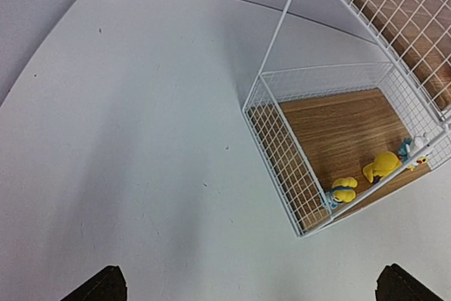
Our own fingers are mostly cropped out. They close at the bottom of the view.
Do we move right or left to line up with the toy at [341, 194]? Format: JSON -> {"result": "right"}
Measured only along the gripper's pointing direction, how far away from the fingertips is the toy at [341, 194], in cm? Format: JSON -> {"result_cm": 21.3}
